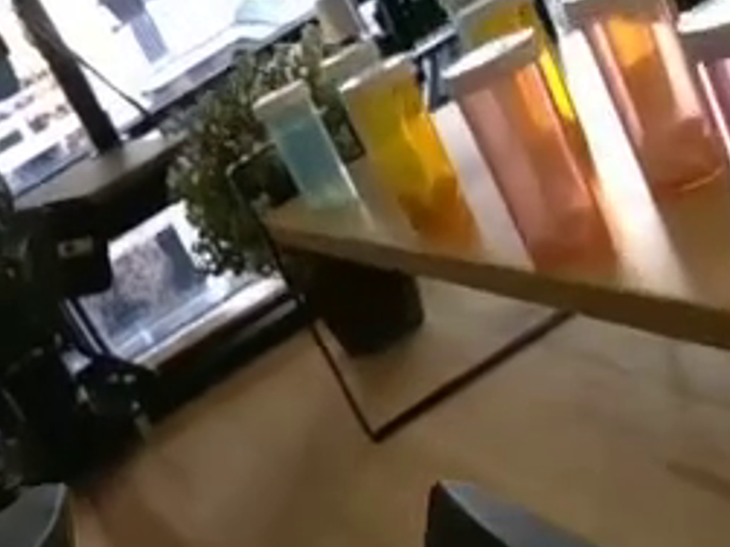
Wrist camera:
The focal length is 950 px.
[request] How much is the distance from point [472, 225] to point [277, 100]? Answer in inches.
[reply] 5.3 inches
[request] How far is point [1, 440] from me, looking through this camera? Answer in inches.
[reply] 28.6 inches
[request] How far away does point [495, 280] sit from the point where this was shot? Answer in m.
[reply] 0.312 meters
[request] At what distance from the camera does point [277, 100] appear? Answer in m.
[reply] 0.436 meters
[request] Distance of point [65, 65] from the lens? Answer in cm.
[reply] 150.1 centimeters
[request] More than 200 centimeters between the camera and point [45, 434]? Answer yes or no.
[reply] No
